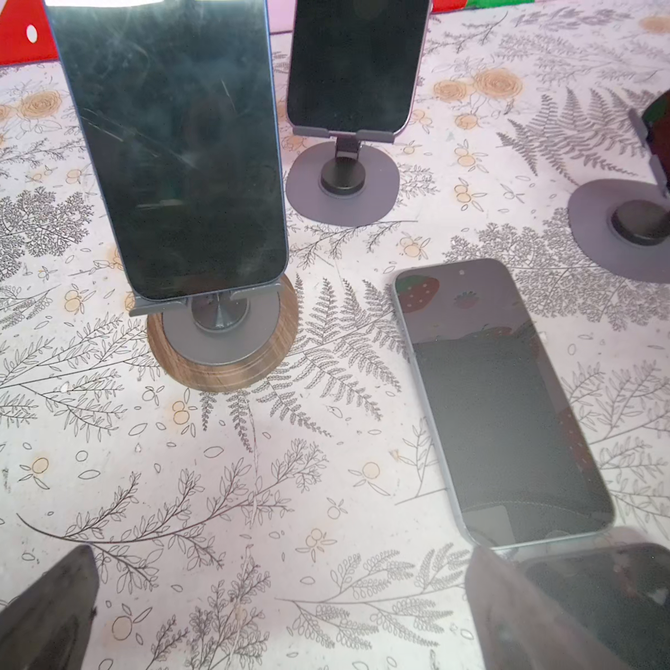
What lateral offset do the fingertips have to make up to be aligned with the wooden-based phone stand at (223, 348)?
left: 3.2cm
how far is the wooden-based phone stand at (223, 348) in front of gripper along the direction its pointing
approximately 13.3cm
